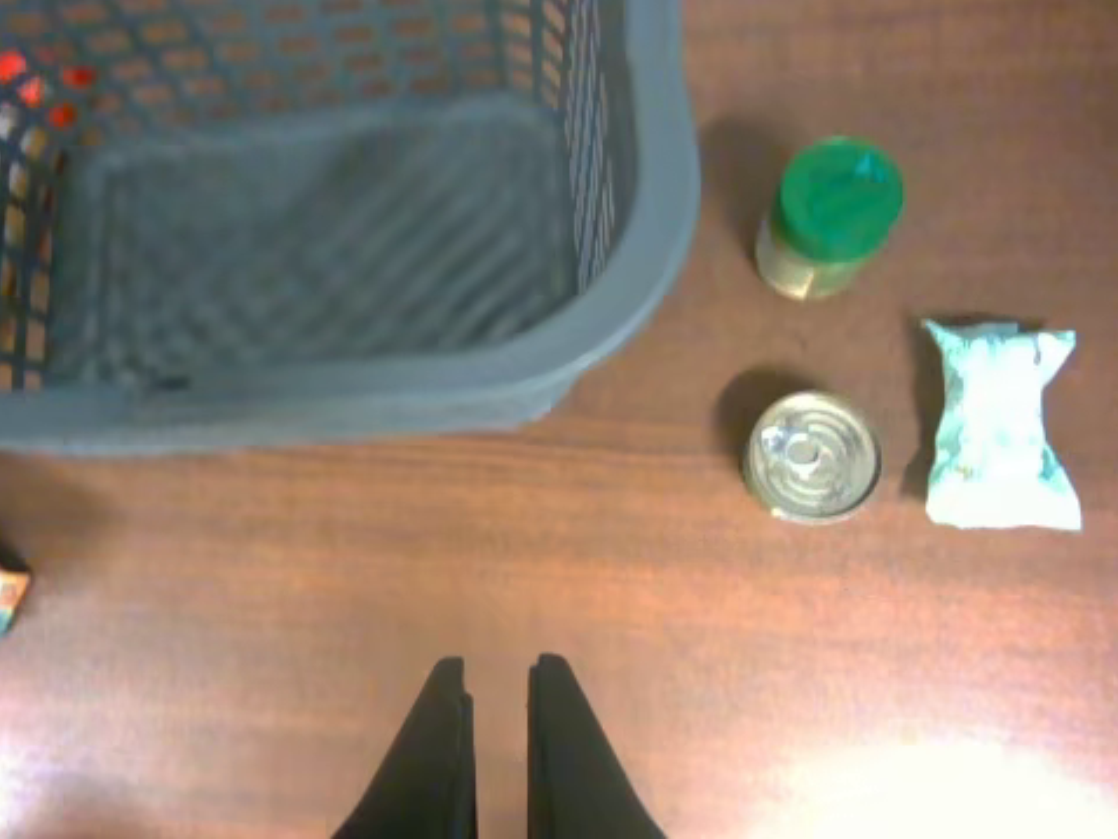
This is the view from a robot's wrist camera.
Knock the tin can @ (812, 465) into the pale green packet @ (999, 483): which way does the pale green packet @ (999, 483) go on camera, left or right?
right

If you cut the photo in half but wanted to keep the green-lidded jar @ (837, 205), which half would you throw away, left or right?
left

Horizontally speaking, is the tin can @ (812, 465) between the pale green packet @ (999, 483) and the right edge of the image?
no

